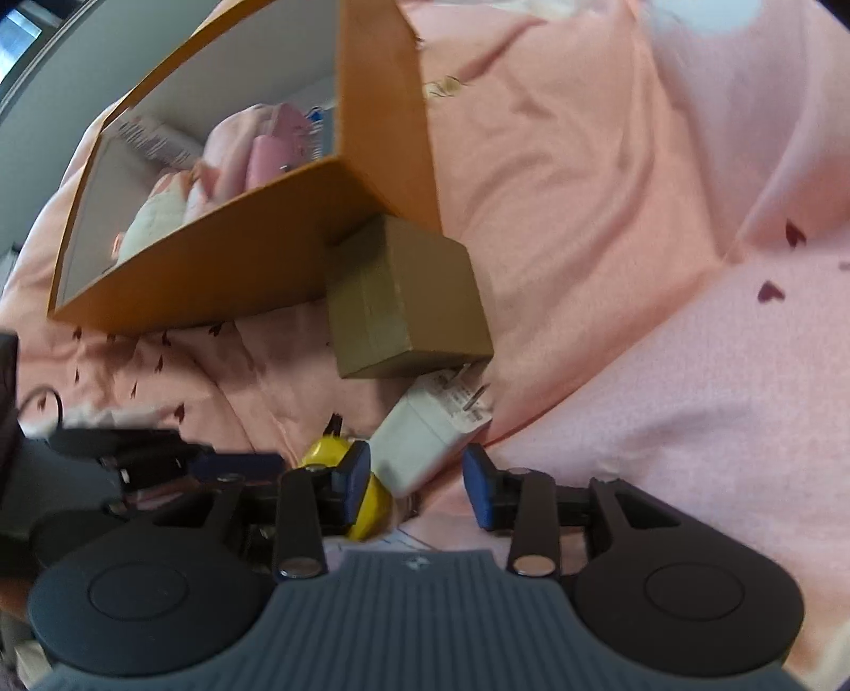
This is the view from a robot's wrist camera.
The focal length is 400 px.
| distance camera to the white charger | 16.7 cm |
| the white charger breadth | 3.3 cm |
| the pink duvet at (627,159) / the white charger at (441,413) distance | 16.3 cm |
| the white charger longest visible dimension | 6.0 cm |
